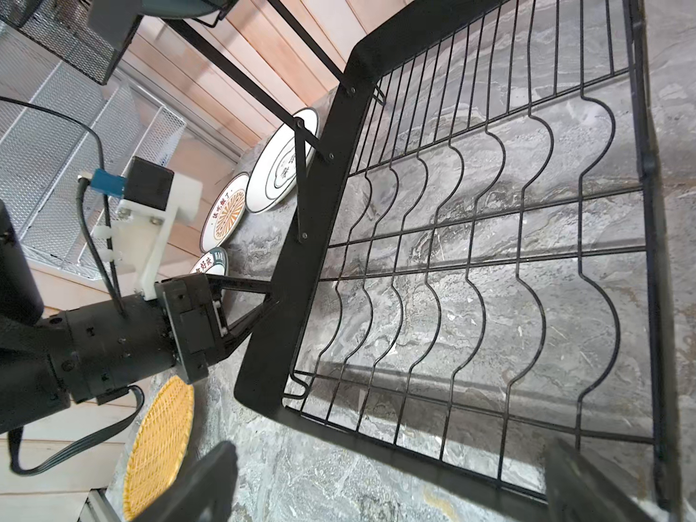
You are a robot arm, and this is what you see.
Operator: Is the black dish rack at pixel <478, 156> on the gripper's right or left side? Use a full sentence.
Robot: In the photo, the black dish rack at pixel <478, 156> is found to the right of the gripper.
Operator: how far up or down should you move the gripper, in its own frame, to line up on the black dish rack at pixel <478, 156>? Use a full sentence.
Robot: The up/down move of the end effector in its own frame that lines it up with the black dish rack at pixel <478, 156> is 2 inches up.
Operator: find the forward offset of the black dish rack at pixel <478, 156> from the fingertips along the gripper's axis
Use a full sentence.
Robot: For the fingertips to be even with the black dish rack at pixel <478, 156>, the arm must advance 9 inches.
